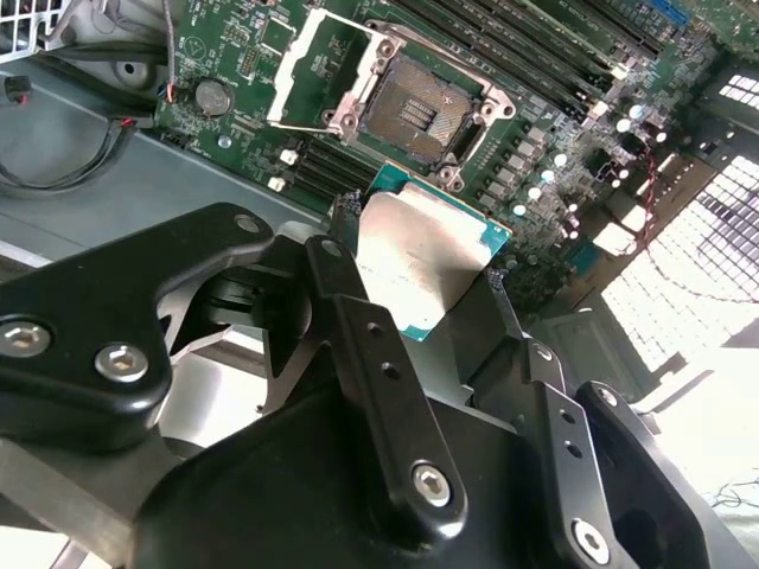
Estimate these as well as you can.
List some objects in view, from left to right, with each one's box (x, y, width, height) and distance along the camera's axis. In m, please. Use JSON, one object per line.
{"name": "black cable", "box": [0, 121, 136, 79], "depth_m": 0.240}
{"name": "black cable", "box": [47, 41, 121, 24], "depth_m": 0.281}
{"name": "green motherboard", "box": [157, 0, 598, 305], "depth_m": 0.287}
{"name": "metal CPU socket", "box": [359, 56, 114, 109], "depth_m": 0.285}
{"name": "black memory slot", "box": [395, 0, 191, 120], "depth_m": 0.270}
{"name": "black memory slot", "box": [438, 0, 151, 103], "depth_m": 0.258}
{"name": "black memory slot", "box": [449, 0, 146, 97], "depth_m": 0.265}
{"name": "black memory slot", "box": [472, 0, 141, 90], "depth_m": 0.268}
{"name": "black memory slot", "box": [568, 0, 95, 59], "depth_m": 0.260}

